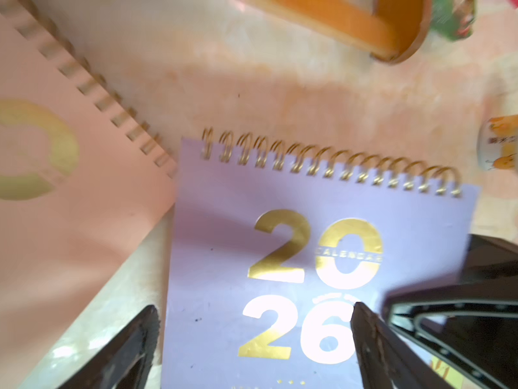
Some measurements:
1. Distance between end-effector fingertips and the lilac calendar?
1.4 in
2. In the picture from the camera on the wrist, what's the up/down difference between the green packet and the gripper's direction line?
5.2 in up
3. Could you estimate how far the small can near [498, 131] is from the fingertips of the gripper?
16.4 in
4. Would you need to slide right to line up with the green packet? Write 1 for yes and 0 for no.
1
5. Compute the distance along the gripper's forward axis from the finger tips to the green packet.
7.8 in
